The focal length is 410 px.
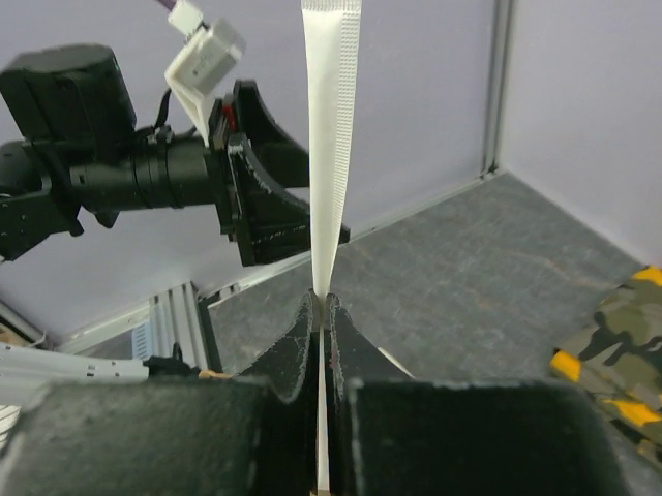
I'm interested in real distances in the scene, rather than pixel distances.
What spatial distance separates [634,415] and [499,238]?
0.364m

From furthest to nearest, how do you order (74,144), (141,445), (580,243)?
(580,243)
(74,144)
(141,445)

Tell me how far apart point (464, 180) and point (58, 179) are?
83.6cm

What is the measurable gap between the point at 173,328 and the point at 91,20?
0.512 metres

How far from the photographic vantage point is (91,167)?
298mm

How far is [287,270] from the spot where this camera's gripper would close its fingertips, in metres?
0.674

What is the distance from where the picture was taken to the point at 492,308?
662mm

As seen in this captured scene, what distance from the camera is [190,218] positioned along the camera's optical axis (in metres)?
0.757

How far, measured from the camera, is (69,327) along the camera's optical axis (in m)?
0.804

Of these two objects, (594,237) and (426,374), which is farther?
(594,237)

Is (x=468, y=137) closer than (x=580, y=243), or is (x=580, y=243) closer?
(x=580, y=243)

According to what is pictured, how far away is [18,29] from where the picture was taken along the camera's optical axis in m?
0.493

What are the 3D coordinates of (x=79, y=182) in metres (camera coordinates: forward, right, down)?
(0.299, -0.187, -0.050)

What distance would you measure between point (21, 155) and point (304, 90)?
18.65 inches

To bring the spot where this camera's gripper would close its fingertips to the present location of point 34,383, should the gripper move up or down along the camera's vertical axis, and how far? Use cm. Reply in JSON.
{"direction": "down", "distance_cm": 12.6}

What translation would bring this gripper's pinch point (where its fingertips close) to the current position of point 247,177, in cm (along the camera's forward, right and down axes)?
(12.7, -5.4, -7.0)

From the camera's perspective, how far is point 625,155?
0.630 metres

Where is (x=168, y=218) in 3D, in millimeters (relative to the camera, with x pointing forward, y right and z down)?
(739, -295, -56)

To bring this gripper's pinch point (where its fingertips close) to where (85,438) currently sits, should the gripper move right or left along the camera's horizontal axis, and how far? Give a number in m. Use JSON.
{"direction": "left", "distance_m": 0.017}

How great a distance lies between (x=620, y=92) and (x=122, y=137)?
677 mm

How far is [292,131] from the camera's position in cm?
72.6

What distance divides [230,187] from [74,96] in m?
0.114

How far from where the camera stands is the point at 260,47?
0.618m

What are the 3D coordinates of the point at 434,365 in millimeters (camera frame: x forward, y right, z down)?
(613, 161, 177)

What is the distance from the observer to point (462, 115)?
84.4 cm

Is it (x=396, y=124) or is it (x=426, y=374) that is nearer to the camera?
(x=426, y=374)

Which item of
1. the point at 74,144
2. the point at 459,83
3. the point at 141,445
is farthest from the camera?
the point at 459,83
